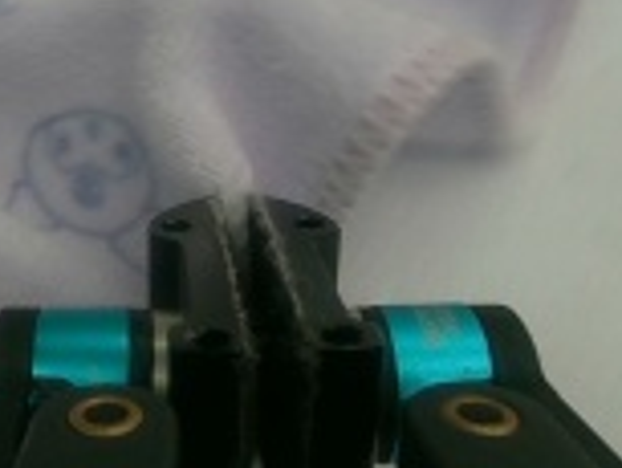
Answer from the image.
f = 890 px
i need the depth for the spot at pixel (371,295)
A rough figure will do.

I'd estimate 11 centimeters.

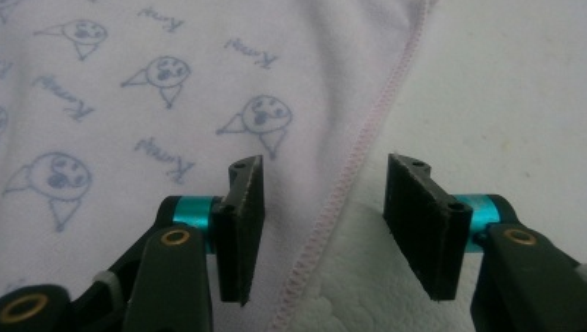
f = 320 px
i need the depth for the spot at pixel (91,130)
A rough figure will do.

I'd estimate 13 centimeters.

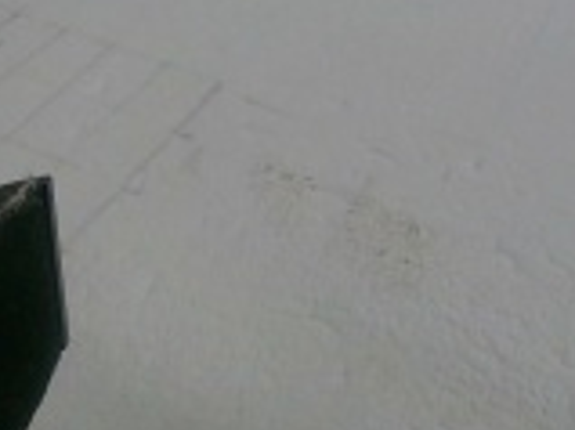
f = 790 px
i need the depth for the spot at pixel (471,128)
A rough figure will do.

I'd estimate 21 centimeters.

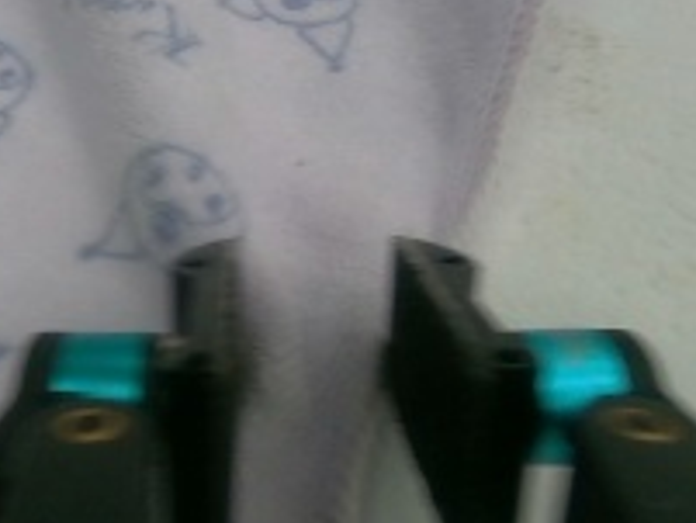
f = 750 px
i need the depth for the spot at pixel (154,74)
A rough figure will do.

I'd estimate 13 centimeters.

